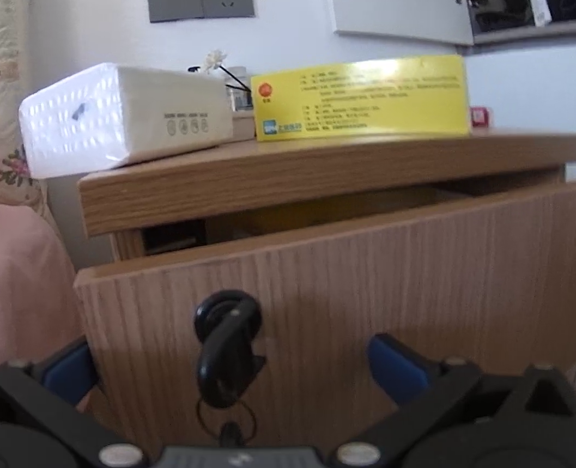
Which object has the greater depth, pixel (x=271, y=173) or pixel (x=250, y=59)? pixel (x=250, y=59)
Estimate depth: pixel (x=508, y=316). about 18cm
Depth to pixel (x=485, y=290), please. about 17cm
